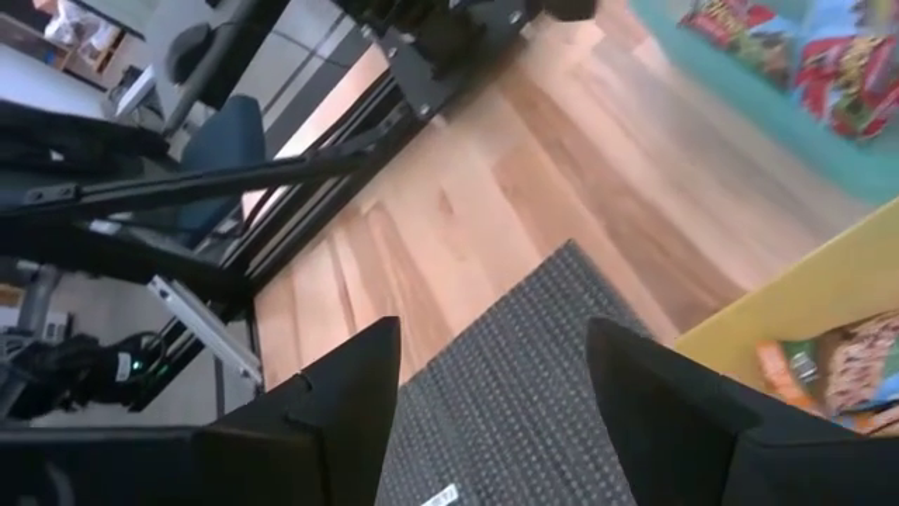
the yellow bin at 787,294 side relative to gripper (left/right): Right.
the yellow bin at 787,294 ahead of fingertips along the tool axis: 6.8 cm.
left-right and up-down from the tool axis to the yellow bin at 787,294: Right: 12.4 cm and down: 2.2 cm.
